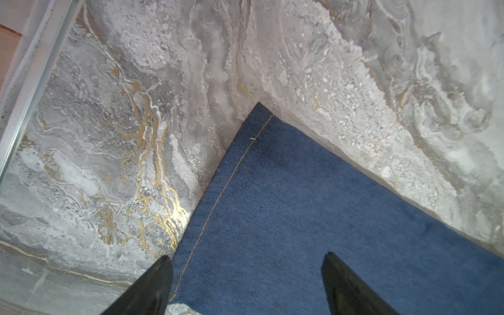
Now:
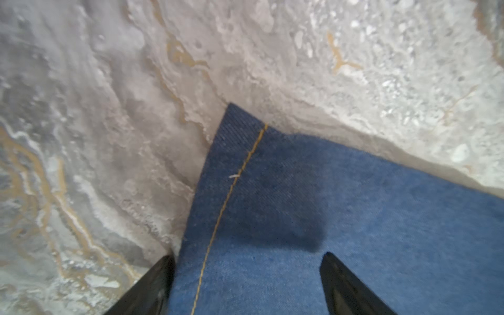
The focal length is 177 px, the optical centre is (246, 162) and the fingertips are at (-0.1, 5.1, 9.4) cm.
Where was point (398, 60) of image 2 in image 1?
[347, 111]
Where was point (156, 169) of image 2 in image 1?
[214, 140]
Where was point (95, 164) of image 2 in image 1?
[184, 130]
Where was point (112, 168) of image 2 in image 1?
[191, 134]
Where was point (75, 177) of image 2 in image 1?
[171, 135]
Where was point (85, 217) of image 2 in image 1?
[166, 160]
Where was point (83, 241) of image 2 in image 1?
[158, 176]
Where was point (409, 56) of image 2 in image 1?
[352, 110]
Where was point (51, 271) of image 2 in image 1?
[131, 192]
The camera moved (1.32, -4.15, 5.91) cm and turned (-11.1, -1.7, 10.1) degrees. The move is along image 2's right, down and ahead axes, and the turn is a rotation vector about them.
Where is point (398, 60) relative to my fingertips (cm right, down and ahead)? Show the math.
Match in image 1: (347, 111)
Lens distortion: small
With the camera's turn undone = (347, 111) rotated by (11.1, 1.7, -10.1) degrees = (349, 50)
Shift in x = 349 − 398 = -49 px
Pixels from centre = 349 − 246 = 103 px
Depth = (focal length × move right − pixels from centre × move ahead) ÷ shift = (177 × 1.32 − 103 × 5.91) ÷ (-49) = (233.64 − 608.73) ÷ (-49) = -375.09 ÷ (-49) = 7.7 cm
Right of the camera ≈ 6.6 cm
Down from the camera ≈ -4.1 cm
From the fingertips = (right, down, depth) − fingertips = (6.6, -4.1, 7.7) − (-0.1, 5.1, 9.4) = (6.7, -9.2, -1.7) cm
Between the fingers? no
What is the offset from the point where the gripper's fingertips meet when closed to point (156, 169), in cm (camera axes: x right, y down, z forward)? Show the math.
Match in image 1: (214, 140)
Lens distortion: small
With the camera's turn undone = (214, 140) rotated by (11.1, 1.7, -10.1) degrees = (212, 110)
Shift in y = 110 − 169 = -59 px
Pixels from centre = 110 − 162 = -52 px
Depth = (focal length × move down − pixels from centre × move ahead) ÷ shift = (177 × (-4.15) − (-52) × 5.91) ÷ (-59) = (-734.55 − (-307.32)) ÷ (-59) = -427.23 ÷ (-59) = 7.2 cm
Right of the camera = (x − centre x) × depth ÷ focal length = (156 − 246) × 7.2 ÷ 177 = -3.7 cm
Down from the camera = (y − centre y) × depth ÷ focal length = (169 − 162) × 7.2 ÷ 177 = 0.3 cm
From the fingertips = (right, down, depth) − fingertips = (-3.7, 0.3, 7.2) − (-0.1, 5.1, 9.4) = (-3.6, -4.8, -2.2) cm
Between the fingers? no
